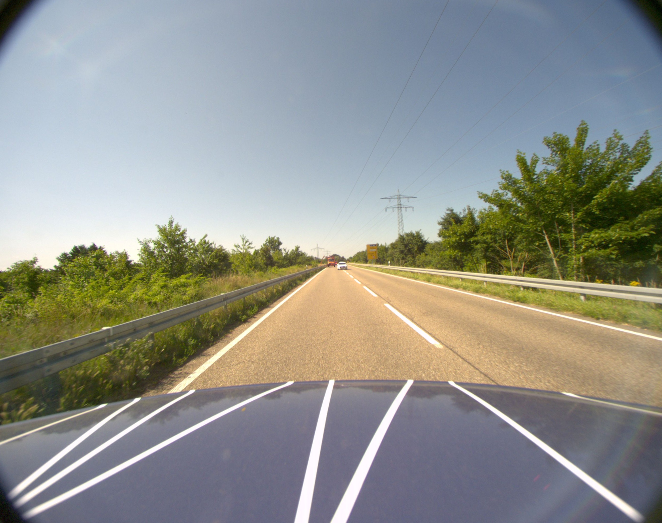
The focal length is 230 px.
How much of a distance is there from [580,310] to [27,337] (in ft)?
41.7

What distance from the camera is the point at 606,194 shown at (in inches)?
410

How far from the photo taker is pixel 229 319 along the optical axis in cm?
601

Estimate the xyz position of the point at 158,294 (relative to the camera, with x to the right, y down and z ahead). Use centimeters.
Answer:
(-696, 121, 932)

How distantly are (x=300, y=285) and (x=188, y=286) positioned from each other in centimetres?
691

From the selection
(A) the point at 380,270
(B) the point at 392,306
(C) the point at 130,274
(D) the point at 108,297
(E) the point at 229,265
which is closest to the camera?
(B) the point at 392,306

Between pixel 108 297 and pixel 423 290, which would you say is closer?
pixel 108 297

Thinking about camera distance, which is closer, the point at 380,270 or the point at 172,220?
the point at 172,220

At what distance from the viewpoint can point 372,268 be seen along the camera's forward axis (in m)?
36.6

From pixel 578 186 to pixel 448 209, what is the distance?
42.0ft

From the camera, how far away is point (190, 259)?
17.9m

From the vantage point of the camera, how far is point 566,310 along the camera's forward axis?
20.1ft

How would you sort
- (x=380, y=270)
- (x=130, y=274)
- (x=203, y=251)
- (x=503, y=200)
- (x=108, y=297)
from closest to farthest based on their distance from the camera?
(x=108, y=297), (x=130, y=274), (x=503, y=200), (x=203, y=251), (x=380, y=270)

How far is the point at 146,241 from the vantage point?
13874mm

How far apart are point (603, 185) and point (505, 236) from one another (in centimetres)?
796

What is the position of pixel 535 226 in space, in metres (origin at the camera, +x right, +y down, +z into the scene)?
(11.75, -2.15, 13.45)

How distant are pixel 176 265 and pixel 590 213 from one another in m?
24.3

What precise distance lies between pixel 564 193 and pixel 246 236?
1042 inches

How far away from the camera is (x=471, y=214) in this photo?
857 inches

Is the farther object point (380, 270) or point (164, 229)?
point (380, 270)

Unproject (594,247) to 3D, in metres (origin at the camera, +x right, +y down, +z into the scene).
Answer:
(14.46, -0.89, 12.83)

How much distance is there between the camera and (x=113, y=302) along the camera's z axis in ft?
27.1

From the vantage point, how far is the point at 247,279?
62.9ft
